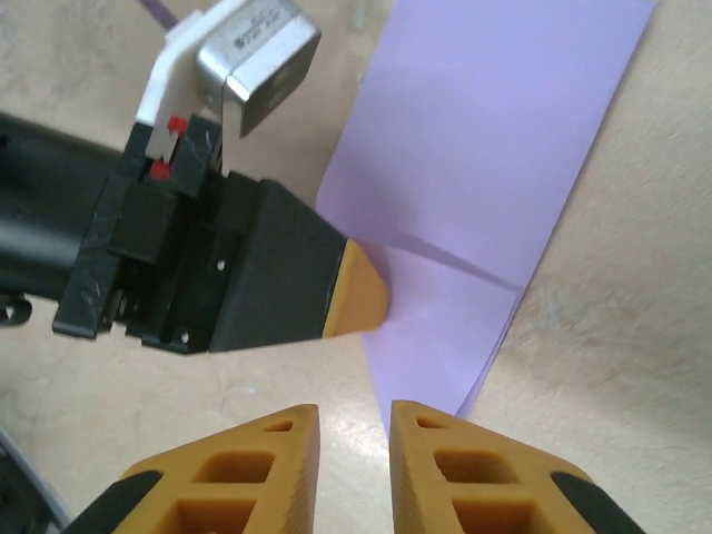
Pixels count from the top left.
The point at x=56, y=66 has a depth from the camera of 37.4 centimeters.
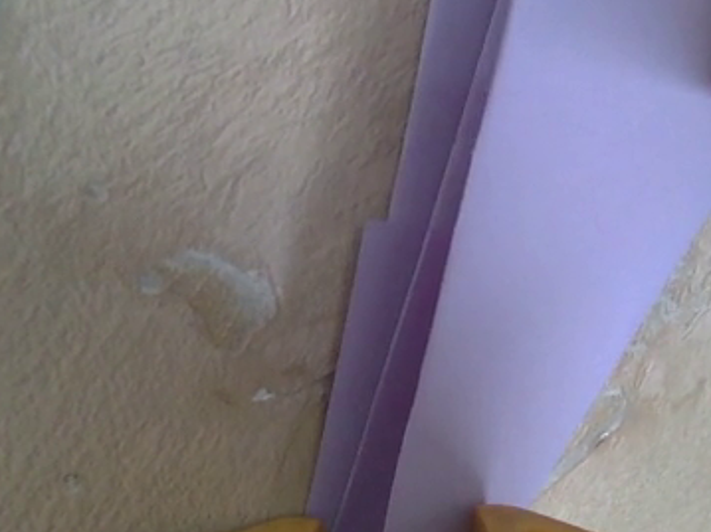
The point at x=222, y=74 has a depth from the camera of 7.3 centimeters.
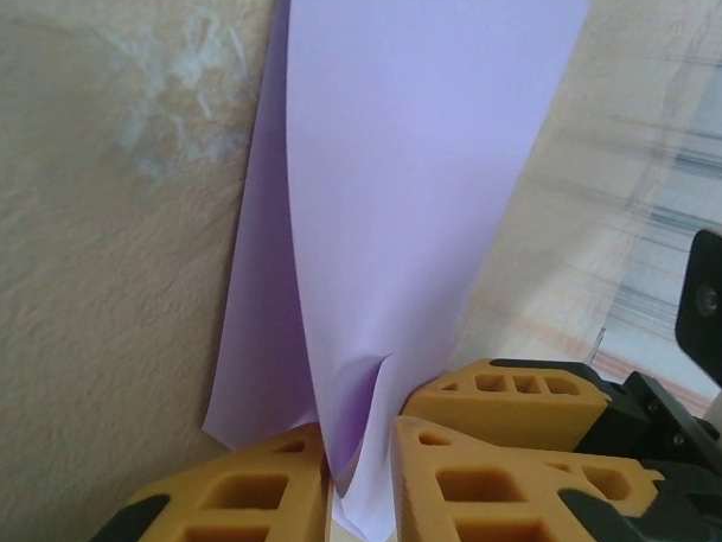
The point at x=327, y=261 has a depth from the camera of 8.9 centimeters.
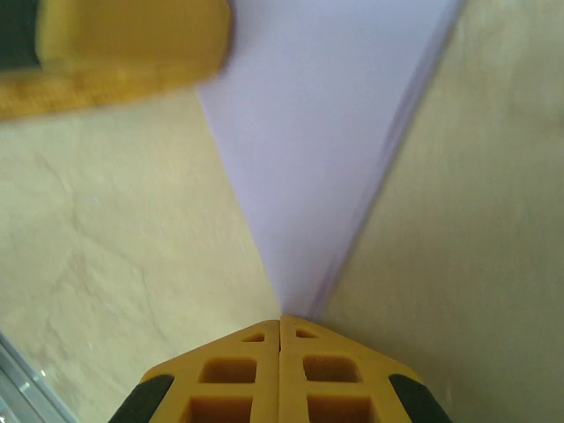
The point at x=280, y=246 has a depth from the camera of 8.9 centimeters.
